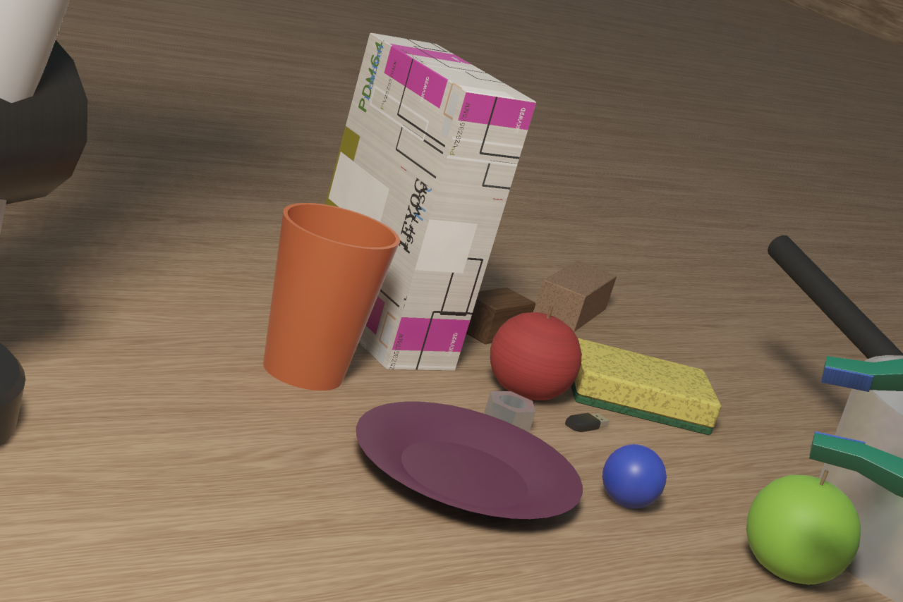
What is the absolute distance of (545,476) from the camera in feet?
3.217

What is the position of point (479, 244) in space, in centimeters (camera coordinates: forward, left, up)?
(109.7, -2.1, 4.2)

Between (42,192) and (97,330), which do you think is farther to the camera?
(97,330)

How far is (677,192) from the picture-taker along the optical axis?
1.939 m

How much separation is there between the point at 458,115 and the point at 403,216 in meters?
0.095

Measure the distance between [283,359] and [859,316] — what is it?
44.3cm

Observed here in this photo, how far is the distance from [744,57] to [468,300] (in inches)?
100.27

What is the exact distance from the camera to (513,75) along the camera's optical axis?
2.410m

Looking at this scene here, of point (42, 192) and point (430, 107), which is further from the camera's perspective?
point (430, 107)

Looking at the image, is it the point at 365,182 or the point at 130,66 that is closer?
the point at 365,182

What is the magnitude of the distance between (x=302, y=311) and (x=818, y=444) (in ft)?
1.196

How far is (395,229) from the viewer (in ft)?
3.609

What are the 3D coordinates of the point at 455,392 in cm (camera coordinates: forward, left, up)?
(109.8, -0.3, -6.8)

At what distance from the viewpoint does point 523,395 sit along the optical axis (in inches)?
43.62

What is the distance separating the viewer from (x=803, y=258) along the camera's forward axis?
3.914ft

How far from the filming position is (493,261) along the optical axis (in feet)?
4.690

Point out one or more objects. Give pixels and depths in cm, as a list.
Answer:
- sponge [645,388]: 114.4 cm
- plate [469,460]: 98.6 cm

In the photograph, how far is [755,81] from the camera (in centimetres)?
316.2
